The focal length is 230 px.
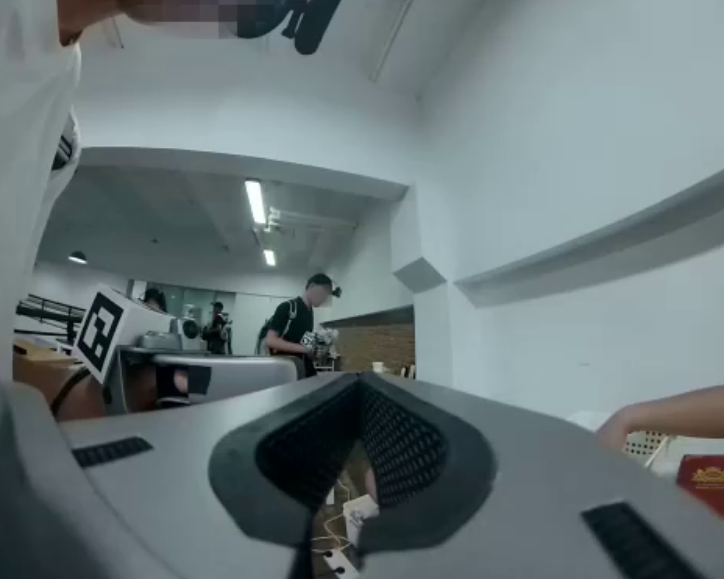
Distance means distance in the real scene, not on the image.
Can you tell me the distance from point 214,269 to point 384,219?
4736mm

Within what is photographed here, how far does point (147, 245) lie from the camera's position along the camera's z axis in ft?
15.65

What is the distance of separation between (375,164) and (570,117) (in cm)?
121.6

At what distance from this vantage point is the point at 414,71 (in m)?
1.54

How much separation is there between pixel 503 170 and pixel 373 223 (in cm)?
218.9

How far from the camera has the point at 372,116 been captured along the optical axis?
160.6 centimetres

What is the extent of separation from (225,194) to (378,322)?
3.13 metres

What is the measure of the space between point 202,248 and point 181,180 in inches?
106.31

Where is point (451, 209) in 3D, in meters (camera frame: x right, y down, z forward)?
(0.574, -0.498, 1.392)

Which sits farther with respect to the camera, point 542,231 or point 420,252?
point 420,252

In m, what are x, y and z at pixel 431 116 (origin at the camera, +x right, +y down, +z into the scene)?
(0.590, -1.445, 1.629)

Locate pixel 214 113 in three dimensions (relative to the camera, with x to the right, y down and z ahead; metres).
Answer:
(-1.039, -1.183, 1.211)

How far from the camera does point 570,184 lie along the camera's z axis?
0.65m

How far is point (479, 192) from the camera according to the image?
114.4 cm

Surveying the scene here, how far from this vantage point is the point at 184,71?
115.5 cm

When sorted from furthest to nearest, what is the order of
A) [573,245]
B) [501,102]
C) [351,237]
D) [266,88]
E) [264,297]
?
[264,297] > [351,237] > [266,88] > [501,102] > [573,245]

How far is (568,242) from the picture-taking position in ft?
2.29

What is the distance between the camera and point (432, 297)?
4.950 ft

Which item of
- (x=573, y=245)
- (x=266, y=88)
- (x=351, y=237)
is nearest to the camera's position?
(x=573, y=245)

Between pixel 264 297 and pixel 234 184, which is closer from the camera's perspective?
pixel 234 184

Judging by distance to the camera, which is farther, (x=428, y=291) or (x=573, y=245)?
(x=428, y=291)

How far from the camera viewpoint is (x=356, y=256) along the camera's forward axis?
3.62 metres

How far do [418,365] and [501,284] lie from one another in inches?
30.75
